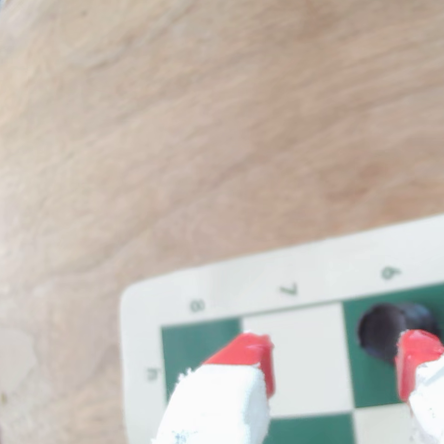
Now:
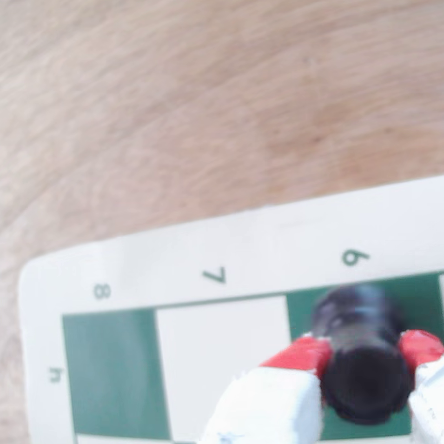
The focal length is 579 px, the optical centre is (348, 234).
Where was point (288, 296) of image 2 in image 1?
[343, 303]
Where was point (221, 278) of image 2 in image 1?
[294, 291]
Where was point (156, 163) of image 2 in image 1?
[240, 208]
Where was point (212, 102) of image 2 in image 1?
[282, 163]
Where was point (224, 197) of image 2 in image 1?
[294, 233]
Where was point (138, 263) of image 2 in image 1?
[228, 283]
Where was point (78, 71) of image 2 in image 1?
[167, 135]
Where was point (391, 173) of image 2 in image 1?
[415, 212]
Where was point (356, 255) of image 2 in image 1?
[392, 272]
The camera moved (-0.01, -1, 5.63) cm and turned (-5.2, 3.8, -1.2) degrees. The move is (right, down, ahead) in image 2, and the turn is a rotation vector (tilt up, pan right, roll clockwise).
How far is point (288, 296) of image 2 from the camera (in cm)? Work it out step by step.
Same point in image 1: (343, 303)
Lens distortion: small
Without the rotation = (343, 303) rotated by (5.2, -3.8, 1.2) degrees = (304, 250)
Parallax in y = 250 − 296 = -46 px
Pixels from centre = 250 − 234 = 16 px
Depth = (focal length × move down − pixels from centre × move ahead) ÷ parallax = (579 × (-1) − 16 × 5.63) ÷ (-46) = (-579 − 90.08) ÷ (-46) = -669.08 ÷ (-46) = 14.5 cm
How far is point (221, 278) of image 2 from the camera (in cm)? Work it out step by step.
Same point in image 1: (294, 291)
Lens distortion: small
Without the rotation = (294, 291) rotated by (5.2, -3.8, 1.2) degrees = (255, 237)
Parallax in y = 237 − 278 = -41 px
Pixels from centre = 237 − 234 = 3 px
Depth = (focal length × move down − pixels from centre × move ahead) ÷ parallax = (579 × (-1) − 3 × 5.63) ÷ (-41) = (-579 − 16.89) ÷ (-41) = -595.89 ÷ (-41) = 14.5 cm
